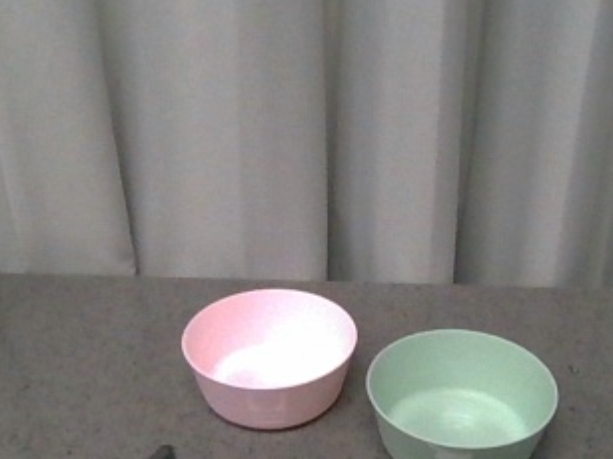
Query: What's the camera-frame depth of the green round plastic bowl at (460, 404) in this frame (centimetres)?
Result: 53.5 centimetres
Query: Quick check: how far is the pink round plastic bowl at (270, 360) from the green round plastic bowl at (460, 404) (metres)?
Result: 0.145 metres
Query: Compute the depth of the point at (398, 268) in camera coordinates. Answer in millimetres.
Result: 711 millimetres
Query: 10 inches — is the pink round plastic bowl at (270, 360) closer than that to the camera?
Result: no
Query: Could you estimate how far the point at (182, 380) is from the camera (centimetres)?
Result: 57.8 centimetres
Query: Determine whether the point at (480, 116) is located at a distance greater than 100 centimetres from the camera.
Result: no
